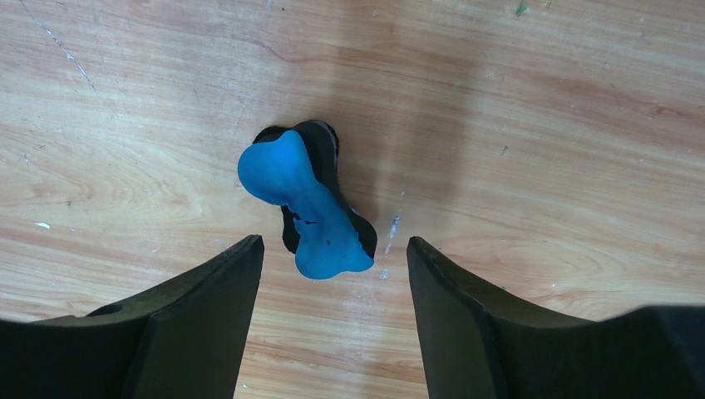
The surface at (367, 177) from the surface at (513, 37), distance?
Approx. 80mm
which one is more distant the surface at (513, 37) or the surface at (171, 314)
The surface at (513, 37)
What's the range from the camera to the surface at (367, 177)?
Approx. 165mm
